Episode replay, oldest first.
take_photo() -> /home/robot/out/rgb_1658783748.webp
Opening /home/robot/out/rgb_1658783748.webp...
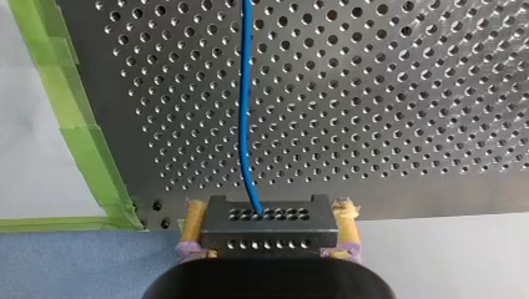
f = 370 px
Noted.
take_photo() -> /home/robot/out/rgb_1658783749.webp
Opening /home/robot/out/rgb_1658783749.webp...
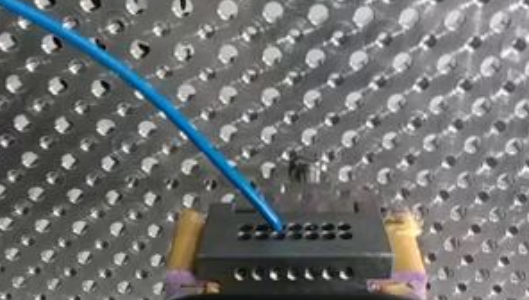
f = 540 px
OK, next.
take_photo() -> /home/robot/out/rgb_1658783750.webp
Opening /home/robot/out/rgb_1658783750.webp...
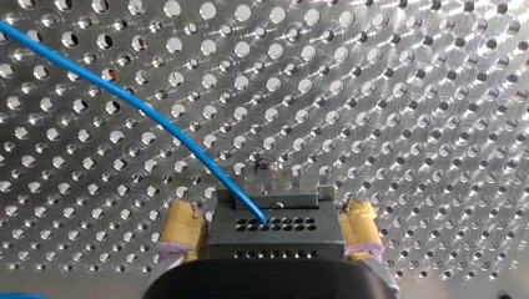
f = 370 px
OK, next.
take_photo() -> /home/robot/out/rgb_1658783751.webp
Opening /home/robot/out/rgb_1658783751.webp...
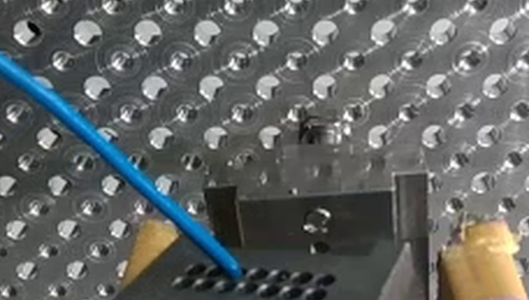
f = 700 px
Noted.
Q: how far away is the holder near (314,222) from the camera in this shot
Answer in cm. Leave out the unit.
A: 13.5
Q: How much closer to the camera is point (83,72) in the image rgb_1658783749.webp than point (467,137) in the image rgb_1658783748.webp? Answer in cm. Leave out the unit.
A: 9.8
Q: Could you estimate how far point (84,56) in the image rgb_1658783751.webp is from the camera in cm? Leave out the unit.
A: 25.7
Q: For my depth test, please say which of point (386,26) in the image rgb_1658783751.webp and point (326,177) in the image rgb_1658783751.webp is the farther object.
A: point (386,26) in the image rgb_1658783751.webp
